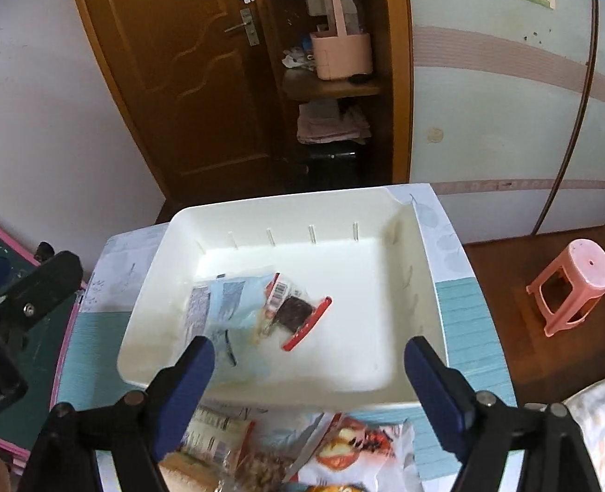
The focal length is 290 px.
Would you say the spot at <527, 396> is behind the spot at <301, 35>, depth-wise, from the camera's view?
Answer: no
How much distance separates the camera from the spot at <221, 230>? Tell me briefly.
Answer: Roughly 15.7 in from the viewpoint.
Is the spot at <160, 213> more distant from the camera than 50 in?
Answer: yes
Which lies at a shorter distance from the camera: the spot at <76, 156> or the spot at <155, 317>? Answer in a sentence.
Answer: That's the spot at <155, 317>.
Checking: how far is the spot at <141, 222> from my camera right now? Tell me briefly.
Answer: Close to 55.0 in.
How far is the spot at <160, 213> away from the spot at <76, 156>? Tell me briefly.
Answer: Somewhere around 28.5 in.
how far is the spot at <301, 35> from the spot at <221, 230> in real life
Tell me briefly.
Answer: approx 43.1 in
